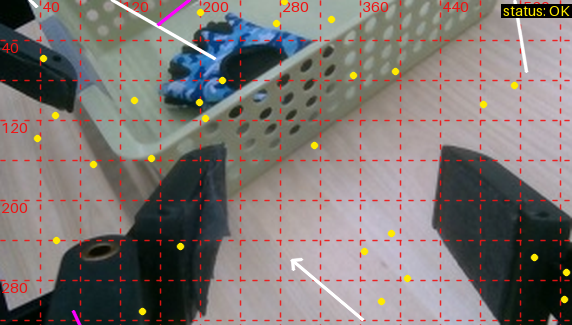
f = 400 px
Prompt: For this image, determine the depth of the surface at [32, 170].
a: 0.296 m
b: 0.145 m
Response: a

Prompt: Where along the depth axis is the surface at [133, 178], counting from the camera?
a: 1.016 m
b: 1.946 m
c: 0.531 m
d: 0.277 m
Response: d

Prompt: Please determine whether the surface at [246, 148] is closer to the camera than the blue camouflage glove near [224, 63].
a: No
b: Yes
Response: b

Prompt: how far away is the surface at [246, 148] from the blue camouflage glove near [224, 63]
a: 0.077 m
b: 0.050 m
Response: a

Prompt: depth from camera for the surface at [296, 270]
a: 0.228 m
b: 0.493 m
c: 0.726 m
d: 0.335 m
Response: a

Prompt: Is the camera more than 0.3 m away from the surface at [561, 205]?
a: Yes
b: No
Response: b

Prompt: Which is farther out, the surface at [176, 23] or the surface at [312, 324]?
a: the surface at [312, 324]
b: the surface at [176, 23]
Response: b

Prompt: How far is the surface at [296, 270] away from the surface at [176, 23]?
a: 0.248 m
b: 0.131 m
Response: a

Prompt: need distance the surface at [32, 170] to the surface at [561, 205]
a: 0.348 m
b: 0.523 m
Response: a

